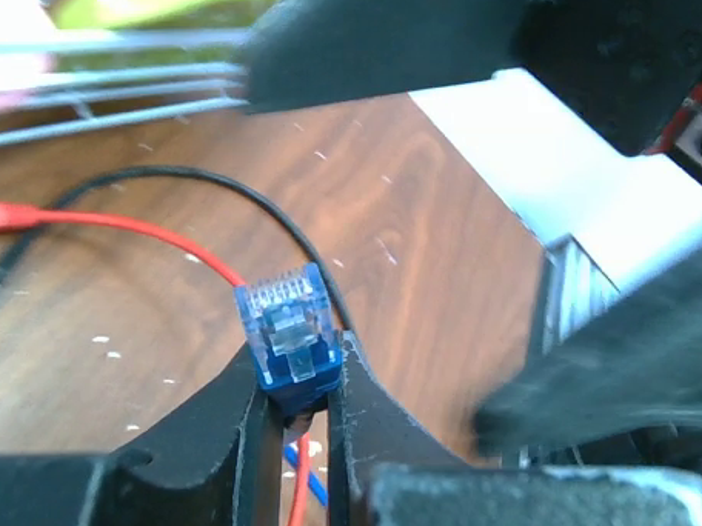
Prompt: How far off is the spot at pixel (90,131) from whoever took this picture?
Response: about 360 millimetres

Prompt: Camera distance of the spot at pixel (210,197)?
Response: about 402 millimetres

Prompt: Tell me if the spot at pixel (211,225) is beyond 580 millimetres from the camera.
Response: no

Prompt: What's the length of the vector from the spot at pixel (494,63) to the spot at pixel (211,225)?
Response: about 276 millimetres

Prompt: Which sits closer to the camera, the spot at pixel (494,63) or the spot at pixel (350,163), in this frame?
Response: the spot at pixel (494,63)

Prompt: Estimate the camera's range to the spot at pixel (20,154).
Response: about 324 millimetres

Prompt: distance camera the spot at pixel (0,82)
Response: about 241 millimetres

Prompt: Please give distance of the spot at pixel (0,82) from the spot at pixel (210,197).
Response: about 171 millimetres

